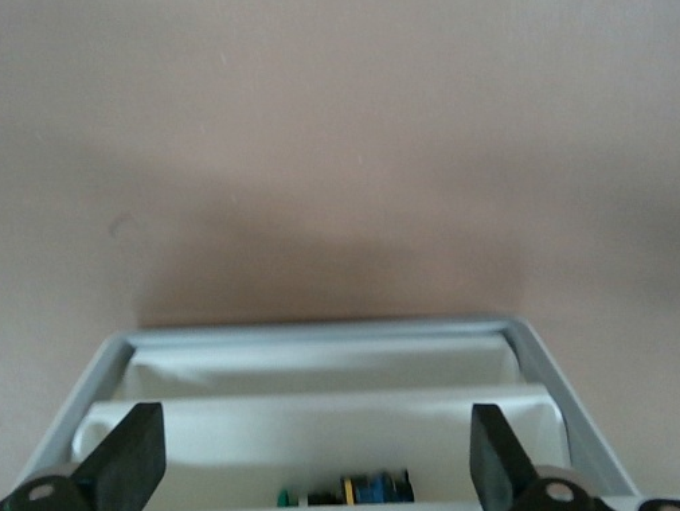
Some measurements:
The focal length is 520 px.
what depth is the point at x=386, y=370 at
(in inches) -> 13.8
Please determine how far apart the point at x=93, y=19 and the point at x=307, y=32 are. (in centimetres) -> 11.4
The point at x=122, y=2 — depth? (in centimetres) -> 27.1
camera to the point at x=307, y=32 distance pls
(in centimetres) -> 27.8
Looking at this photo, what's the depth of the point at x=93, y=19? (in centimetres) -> 27.5
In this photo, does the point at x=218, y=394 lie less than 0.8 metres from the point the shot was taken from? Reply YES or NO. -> YES.
